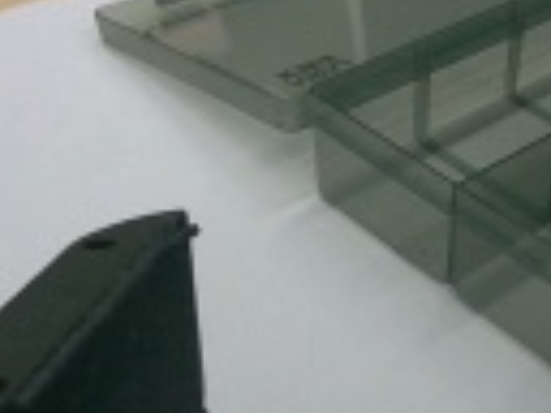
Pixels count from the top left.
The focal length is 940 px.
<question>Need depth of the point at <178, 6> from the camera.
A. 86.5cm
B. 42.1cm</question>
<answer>B. 42.1cm</answer>
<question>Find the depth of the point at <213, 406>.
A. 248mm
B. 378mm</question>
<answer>A. 248mm</answer>
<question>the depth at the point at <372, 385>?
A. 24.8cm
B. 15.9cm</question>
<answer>A. 24.8cm</answer>
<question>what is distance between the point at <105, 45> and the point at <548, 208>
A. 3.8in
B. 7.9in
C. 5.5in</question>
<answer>B. 7.9in</answer>
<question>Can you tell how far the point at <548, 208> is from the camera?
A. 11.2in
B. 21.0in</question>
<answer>A. 11.2in</answer>
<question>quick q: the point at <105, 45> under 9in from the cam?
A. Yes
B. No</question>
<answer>B. No</answer>
